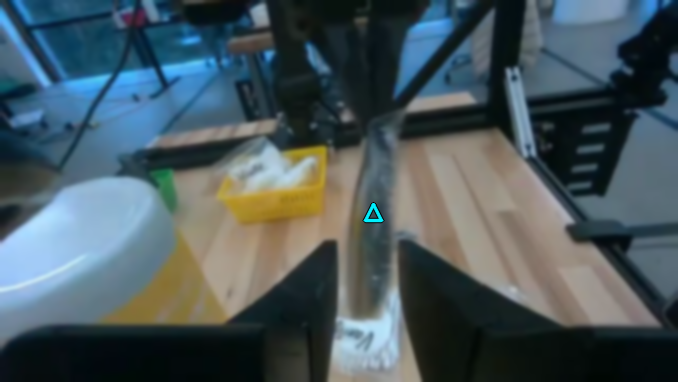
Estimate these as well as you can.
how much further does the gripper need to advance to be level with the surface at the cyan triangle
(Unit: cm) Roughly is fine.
3
